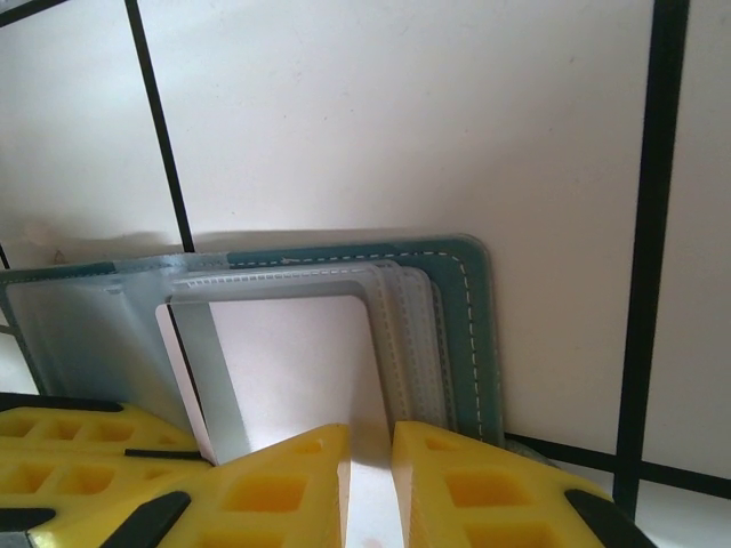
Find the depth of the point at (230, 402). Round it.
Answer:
Approximately 11 centimetres.
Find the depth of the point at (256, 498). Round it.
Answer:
Approximately 7 centimetres.
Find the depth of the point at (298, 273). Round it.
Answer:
Approximately 9 centimetres.
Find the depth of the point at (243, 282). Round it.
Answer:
Approximately 10 centimetres.
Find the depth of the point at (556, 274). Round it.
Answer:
Approximately 7 centimetres.
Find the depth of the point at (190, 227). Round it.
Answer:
Approximately 11 centimetres.
